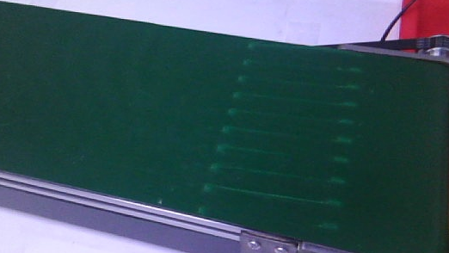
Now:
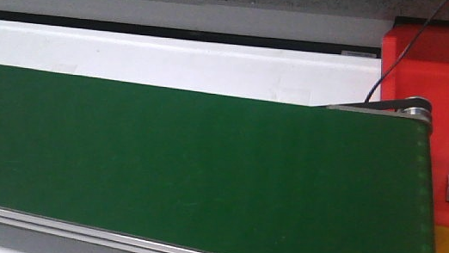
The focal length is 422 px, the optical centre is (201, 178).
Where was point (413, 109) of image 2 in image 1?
[437, 50]
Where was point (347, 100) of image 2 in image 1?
[361, 37]
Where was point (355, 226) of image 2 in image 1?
[363, 187]
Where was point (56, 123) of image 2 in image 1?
[32, 66]
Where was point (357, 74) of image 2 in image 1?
[375, 5]
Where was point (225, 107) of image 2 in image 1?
[222, 48]
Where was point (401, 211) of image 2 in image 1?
[415, 169]
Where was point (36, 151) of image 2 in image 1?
[10, 98]
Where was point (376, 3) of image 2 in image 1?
out of view
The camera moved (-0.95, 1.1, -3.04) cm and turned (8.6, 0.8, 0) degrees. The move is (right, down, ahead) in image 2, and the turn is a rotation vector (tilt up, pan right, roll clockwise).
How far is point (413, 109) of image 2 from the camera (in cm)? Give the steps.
Same point in image 1: (437, 50)
Lens distortion: small
With the camera's turn undone = (437, 50) rotated by (-8.6, -0.8, 0) degrees = (422, 117)
Parallax in x = 422 − 413 = 9 px, too small to triangulate
Depth ≈ 33.5 cm
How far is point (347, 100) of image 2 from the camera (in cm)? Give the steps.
Same point in image 1: (361, 37)
Lens distortion: small
With the camera's turn undone = (361, 37) rotated by (-8.6, -0.8, 0) degrees = (348, 105)
Parallax in y = 105 − 100 = 5 px, too small to triangulate
Depth ≈ 44.4 cm
